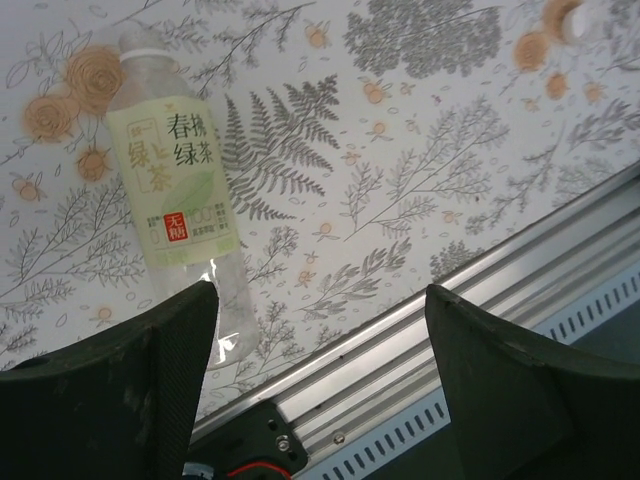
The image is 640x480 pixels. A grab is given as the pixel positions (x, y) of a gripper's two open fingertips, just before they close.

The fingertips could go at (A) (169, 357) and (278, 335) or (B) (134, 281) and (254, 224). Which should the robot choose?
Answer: B

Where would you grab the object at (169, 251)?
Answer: [[124, 238], [250, 210]]

